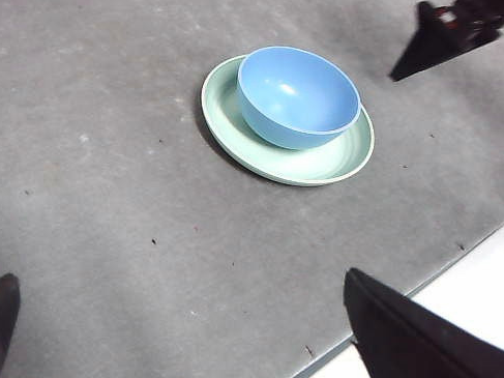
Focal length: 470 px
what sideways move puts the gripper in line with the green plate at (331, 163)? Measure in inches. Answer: 6.3 inches to the right
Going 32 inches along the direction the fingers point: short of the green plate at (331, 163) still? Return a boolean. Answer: False
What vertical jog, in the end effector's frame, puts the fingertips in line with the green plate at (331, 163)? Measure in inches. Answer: 4.0 inches down
